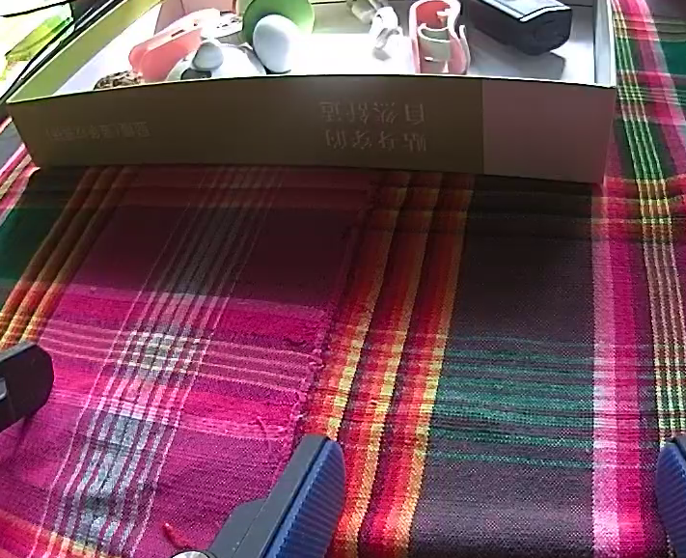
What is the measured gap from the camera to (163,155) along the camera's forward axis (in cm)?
21.8

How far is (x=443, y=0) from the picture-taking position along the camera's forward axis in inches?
9.48

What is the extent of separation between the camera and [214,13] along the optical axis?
0.918 feet

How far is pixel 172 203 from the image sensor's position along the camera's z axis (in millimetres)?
207

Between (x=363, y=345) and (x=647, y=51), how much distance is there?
0.624 feet

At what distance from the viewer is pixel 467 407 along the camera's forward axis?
5.12 inches

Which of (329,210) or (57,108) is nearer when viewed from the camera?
(329,210)

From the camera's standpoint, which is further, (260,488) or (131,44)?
(131,44)

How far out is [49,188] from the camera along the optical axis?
236 mm

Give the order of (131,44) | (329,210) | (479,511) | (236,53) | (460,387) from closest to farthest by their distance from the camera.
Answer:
(479,511) → (460,387) → (329,210) → (236,53) → (131,44)

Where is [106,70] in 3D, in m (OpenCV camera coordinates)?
(-0.129, -0.105, 0.281)

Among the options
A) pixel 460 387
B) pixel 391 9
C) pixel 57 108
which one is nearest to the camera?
pixel 460 387

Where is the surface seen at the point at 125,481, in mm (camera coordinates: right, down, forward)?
(-57, 48, 136)

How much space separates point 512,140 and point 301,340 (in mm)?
84

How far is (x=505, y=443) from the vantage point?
0.123m

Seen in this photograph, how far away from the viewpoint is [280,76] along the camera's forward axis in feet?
0.580

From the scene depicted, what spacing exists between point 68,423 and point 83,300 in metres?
0.046

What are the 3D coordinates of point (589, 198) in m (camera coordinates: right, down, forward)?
(0.074, -0.025, 0.168)

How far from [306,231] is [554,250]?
0.243 ft

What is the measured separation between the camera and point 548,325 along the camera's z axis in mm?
141

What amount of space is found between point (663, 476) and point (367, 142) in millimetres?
132

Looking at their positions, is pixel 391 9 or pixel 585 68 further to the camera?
pixel 391 9

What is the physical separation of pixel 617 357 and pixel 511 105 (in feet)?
0.253
